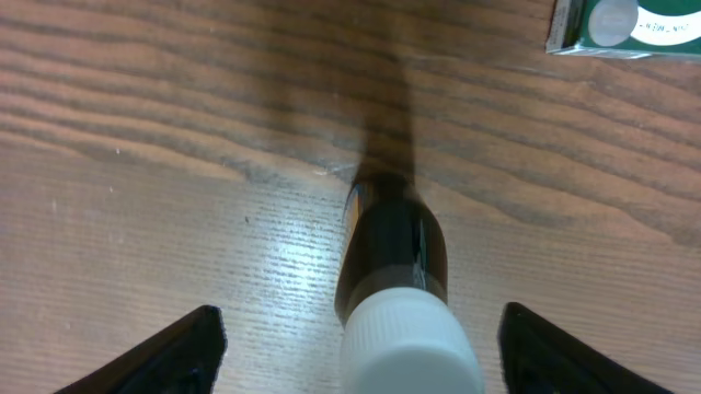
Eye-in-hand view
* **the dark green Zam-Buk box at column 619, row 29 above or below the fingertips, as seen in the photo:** above
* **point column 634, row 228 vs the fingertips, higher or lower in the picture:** higher
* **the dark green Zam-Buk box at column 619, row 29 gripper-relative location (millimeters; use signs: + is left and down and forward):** [-101, -71, 77]
